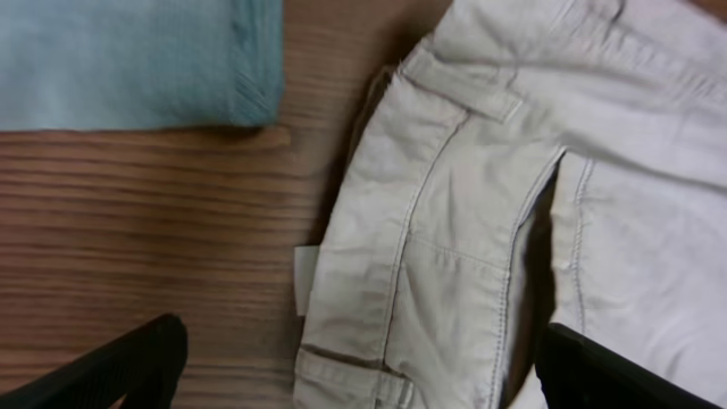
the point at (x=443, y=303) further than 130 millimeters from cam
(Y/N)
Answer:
Y
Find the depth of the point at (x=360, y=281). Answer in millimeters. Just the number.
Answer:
173
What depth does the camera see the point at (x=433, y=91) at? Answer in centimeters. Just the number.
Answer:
18.5
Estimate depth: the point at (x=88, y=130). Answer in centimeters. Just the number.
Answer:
17.2
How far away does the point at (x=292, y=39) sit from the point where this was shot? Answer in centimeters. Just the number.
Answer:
19.5
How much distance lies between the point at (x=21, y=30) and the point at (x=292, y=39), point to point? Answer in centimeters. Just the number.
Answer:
11.1
